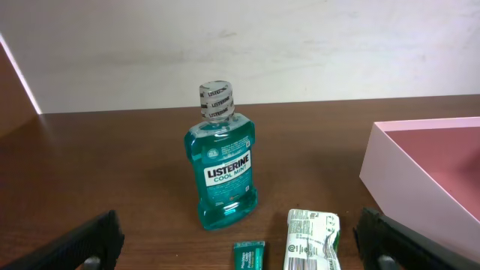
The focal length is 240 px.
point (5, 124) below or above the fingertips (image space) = above
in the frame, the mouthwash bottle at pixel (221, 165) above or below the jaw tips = above
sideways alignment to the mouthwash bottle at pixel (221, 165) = left 1.9 centimetres
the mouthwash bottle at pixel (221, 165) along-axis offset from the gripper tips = 14.1 centimetres
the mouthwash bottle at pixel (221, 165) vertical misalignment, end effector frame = down 6.6 centimetres
